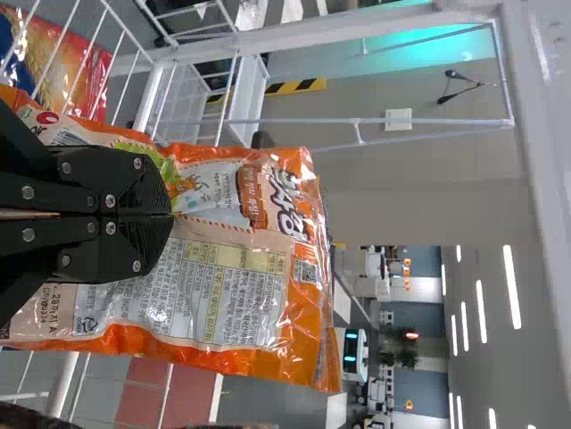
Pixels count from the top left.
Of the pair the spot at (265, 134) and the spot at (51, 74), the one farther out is the spot at (265, 134).
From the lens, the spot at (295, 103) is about 1998 mm away.
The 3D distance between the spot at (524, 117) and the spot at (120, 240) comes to 266 mm.
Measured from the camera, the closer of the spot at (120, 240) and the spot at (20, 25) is the spot at (120, 240).
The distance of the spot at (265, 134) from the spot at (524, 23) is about 1026 mm.
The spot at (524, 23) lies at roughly 272 mm from the camera.
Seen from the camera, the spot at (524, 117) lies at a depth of 244 mm.
